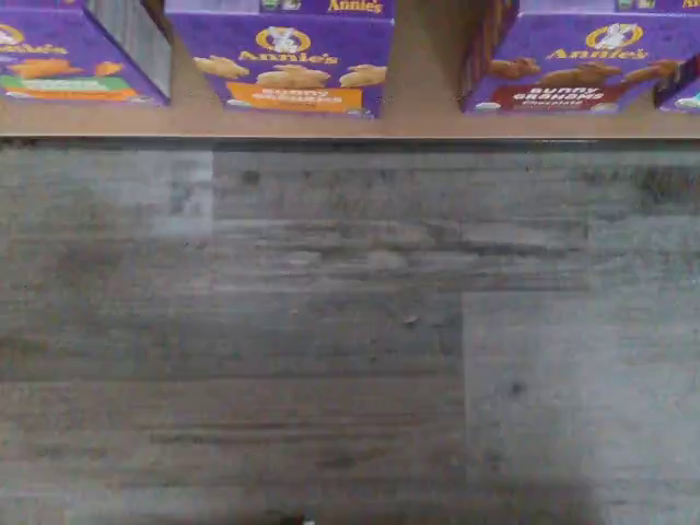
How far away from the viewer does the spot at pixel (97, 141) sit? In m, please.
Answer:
About 0.655 m.
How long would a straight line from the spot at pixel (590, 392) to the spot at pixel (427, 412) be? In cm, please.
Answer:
Around 16.2 cm, point to point.
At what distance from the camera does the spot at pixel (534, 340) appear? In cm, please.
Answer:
It's roughly 65.3 cm from the lens.
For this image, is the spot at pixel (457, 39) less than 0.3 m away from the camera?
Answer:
no
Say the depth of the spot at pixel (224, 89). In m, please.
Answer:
0.527 m from the camera.
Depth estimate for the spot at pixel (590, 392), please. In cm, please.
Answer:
65.1 cm or so.
